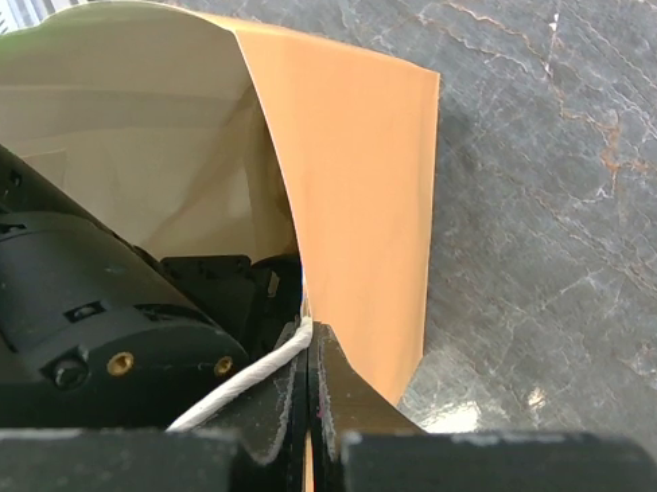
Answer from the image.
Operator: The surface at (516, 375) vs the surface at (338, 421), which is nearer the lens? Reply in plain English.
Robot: The surface at (338, 421) is closest.
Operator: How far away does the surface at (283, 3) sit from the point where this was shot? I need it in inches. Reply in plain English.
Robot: 18.4 inches.
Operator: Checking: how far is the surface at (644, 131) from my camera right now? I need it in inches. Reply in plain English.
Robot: I'd say 14.5 inches.
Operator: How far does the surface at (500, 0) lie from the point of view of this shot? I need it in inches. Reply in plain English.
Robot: About 16.0 inches from the camera.
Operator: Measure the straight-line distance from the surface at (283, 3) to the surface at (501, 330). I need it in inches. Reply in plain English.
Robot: approx 13.1 inches
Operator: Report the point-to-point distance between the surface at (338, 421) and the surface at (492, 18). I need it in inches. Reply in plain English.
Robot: Just about 15.9 inches.
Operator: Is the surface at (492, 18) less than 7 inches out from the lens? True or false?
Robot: false
